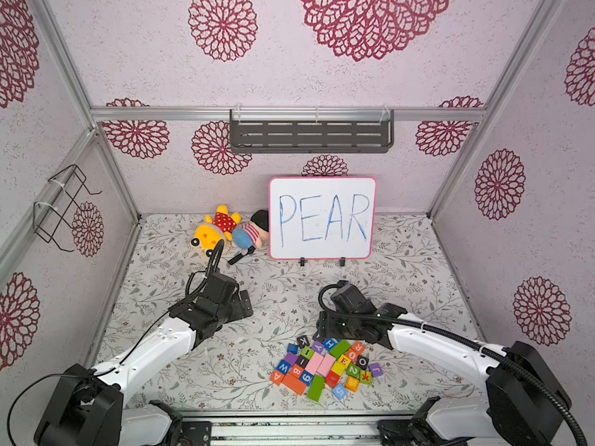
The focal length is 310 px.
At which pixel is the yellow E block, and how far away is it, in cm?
(339, 367), 84.7 cm
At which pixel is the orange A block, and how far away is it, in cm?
(276, 377), 83.5 cm
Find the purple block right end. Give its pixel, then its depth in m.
(376, 369), 0.851 m
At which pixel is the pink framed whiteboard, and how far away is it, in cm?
(310, 217), 103.4 cm
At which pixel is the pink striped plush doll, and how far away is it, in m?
(254, 232), 1.088 m
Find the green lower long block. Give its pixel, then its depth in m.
(316, 387), 0.833 m
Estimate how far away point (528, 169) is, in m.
0.833
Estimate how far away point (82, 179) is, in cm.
86.5
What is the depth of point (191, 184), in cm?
117.0
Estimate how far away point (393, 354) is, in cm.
89.1
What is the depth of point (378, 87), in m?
0.908
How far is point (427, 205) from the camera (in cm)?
123.8
